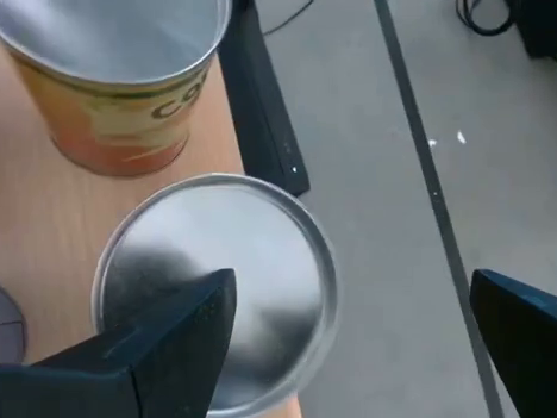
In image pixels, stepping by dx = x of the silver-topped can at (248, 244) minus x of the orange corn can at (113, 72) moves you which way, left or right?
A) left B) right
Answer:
B
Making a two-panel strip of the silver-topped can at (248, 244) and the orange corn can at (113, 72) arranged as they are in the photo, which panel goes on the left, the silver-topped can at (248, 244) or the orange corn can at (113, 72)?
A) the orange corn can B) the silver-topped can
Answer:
A
